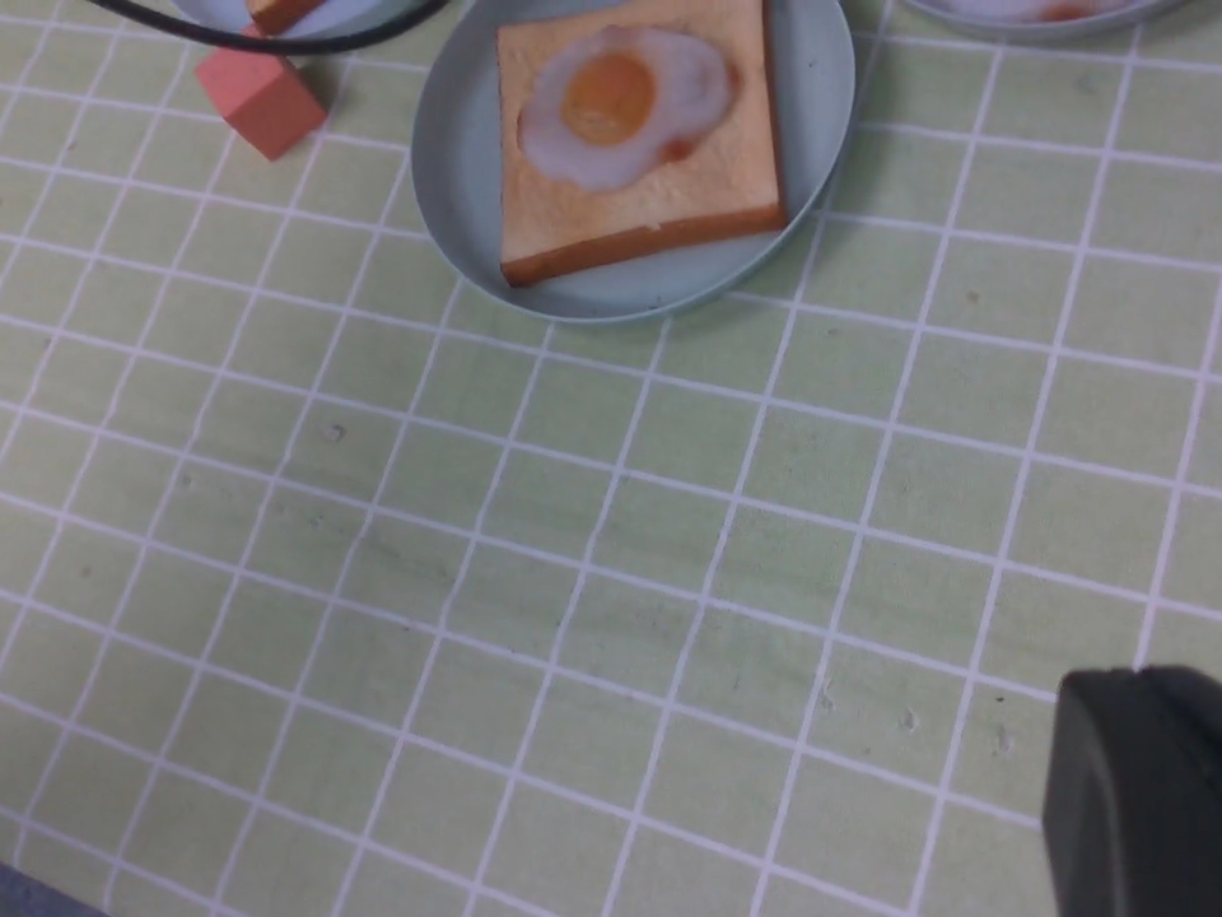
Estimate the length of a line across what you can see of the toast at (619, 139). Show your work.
Real size ≈ 11.4 cm
Endpoints: (502, 149), (776, 126)
Size in the image = √((776 - 502)² + (149 - 126)²) = 275 px
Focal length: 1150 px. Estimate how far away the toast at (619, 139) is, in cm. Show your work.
Distance = focal length · real size / size in the image = 1150 · 11.4 / 275 = 47.7 cm
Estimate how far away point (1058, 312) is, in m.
0.41
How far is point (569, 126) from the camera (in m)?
0.46
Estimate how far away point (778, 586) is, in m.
0.41
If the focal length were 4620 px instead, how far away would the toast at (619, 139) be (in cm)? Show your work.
Distance = focal length · real size / size in the image = 4620 · 11.4 / 275 = 191.5 cm
